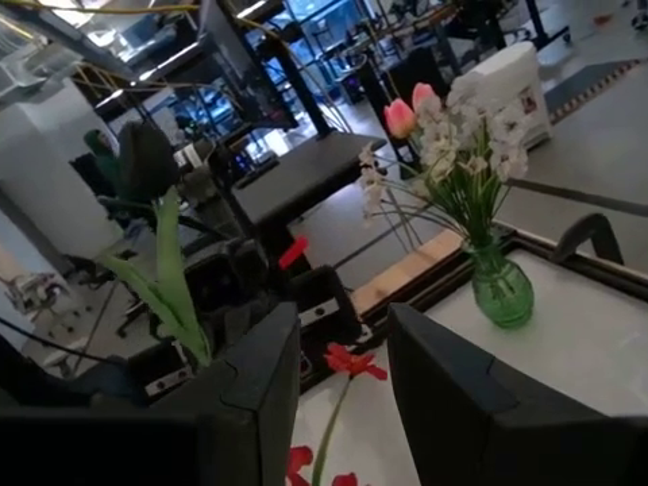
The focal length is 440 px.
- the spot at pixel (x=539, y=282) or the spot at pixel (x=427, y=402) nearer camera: spot at pixel (x=427, y=402)
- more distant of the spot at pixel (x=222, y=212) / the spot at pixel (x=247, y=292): spot at pixel (x=222, y=212)
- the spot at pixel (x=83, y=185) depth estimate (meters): 5.194
